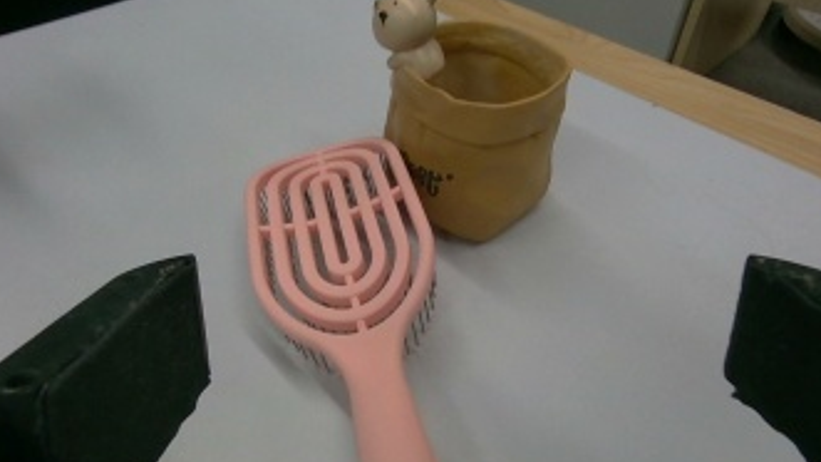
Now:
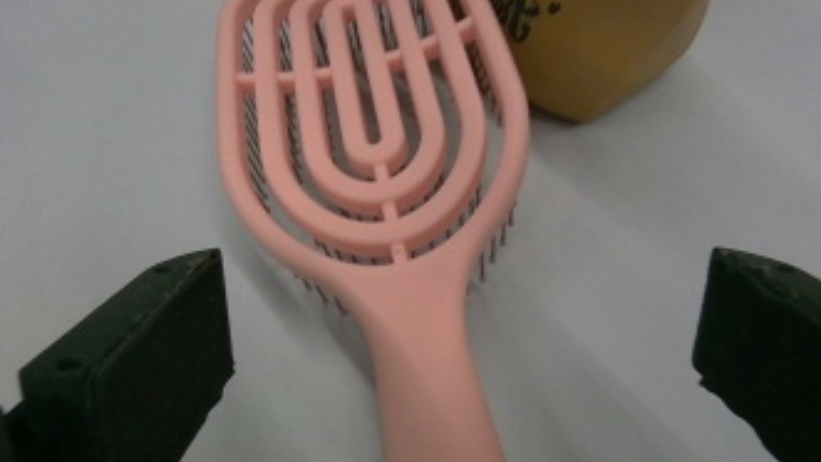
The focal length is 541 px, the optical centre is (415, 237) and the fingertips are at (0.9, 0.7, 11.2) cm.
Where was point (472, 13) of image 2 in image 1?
[399, 183]
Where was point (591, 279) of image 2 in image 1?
[490, 341]
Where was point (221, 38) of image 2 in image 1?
[247, 204]
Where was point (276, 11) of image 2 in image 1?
[280, 185]
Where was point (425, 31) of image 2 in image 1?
[372, 194]
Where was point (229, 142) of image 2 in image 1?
[257, 268]
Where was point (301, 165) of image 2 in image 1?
[299, 278]
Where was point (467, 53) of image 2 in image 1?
[398, 207]
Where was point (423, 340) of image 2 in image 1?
[376, 375]
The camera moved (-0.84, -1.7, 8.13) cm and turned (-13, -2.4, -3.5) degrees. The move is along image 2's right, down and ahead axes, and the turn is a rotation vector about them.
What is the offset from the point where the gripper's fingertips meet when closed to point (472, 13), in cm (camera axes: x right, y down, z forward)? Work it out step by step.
In image 1: (399, 183)
Lens distortion: small
Without the rotation = (399, 183) rotated by (13, 2.4, 3.5) degrees = (429, 54)
Parallax in x = 429 − 472 = -43 px
Pixels from centre = 429 − 415 = 14 px
Depth = (focal length × move right − pixels from centre × move ahead) / parallax = (541 × (-0.84) − 14 × 8.13) / (-43) = (-454.44 − 113.82) / (-43) = -568.26 / (-43) = 13.2 cm
Right of the camera = (x − centre x) × depth / focal length = (472 − 415) × 13.2 / 541 = 1.4 cm
Down from the camera = (y − centre y) × depth / focal length = (13 − 237) × 13.2 / 541 = -5.5 cm
From the fingertips = (right, down, depth) − fingertips = (1.4, -5.5, 13.2) − (0.9, 0.7, 11.2) = (0.5, -6.2, 2.0) cm
Between the fingers? no
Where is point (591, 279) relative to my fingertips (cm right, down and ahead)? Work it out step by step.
In image 1: (490, 341)
Lens distortion: small
Without the rotation = (490, 341) rotated by (13, 2.4, 3.5) degrees = (509, 222)
Parallax in x = 509 − 591 = -82 px
Pixels from centre = 509 − 415 = 94 px
Depth = (focal length × move right − pixels from centre × move ahead) / parallax = (541 × (-0.84) − 94 × 8.13) / (-82) = (-454.44 − 764.22) / (-82) = -1218.66 / (-82) = 14.9 cm
Right of the camera = (x − centre x) × depth / focal length = (591 − 415) × 14.9 / 541 = 4.8 cm
Down from the camera = (y − centre y) × depth / focal length = (279 − 237) × 14.9 / 541 = 1.2 cm
From the fingertips = (right, down, depth) − fingertips = (4.8, 1.2, 14.9) − (0.9, 0.7, 11.2) = (3.9, 0.5, 3.7) cm
Between the fingers? no
